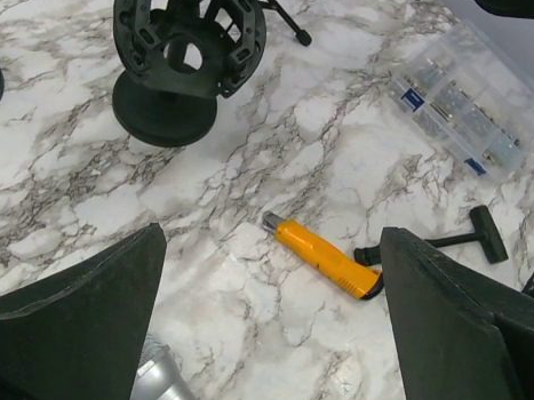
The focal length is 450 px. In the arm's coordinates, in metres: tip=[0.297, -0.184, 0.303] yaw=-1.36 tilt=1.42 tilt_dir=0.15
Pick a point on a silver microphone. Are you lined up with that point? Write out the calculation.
Silver microphone: at (162, 396)
Spot straight below the gripper: (177, 365)
Offset right in the picture ≈ -0.012 m
Offset up in the picture ≈ -0.027 m
Picture right, in the arm's axes = (cos(yaw), sin(yaw)) = (cos(-1.36), sin(-1.36)) = (0.209, -0.978)
Picture up, in the arm's axes = (-sin(yaw), cos(yaw)) = (0.978, 0.209)
Move = offset right * picture right + offset up * picture up = -0.012 * (0.209, -0.978) + (-0.027) * (0.978, 0.209) = (-0.029, 0.006) m
New position = tip + move = (0.297, -0.184) + (-0.029, 0.006) = (0.268, -0.178) m
Length of the move = sqrt((-0.029)^2 + 0.006^2) = 0.030 m
Lined up (within 0.02 m)? 0.030 >= 0.02, so no
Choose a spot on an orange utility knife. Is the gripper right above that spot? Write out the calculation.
Orange utility knife: at (358, 280)
Spot straight below the gripper: (177, 365)
Offset right in the picture ≈ 0.166 m
Offset up in the picture ≈ 0.085 m
Picture right, in the arm's axes = (cos(yaw), sin(yaw)) = (cos(-1.36), sin(-1.36)) = (0.209, -0.978)
Picture up, in the arm's axes = (-sin(yaw), cos(yaw)) = (0.978, 0.209)
Move = offset right * picture right + offset up * picture up = 0.166 * (0.209, -0.978) + 0.085 * (0.978, 0.209) = (0.118, -0.145) m
New position = tip + move = (0.297, -0.184) + (0.118, -0.145) = (0.415, -0.329) m
Length of the move = sqrt(0.118^2 + (-0.145)^2) = 0.187 m
Lined up (within 0.02 m)? 0.187 >= 0.02, so no
